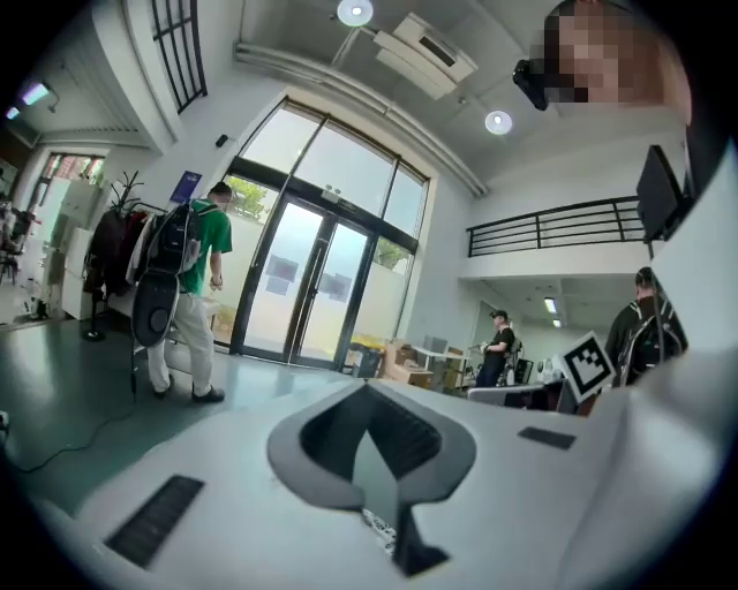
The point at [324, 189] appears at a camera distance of 2.4m.
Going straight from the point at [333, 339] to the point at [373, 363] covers 0.7m.
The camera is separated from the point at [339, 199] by 2.6m.
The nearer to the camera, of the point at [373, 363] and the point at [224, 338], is the point at [224, 338].
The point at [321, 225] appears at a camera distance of 2.5m.
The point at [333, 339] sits 2.7m from the camera.
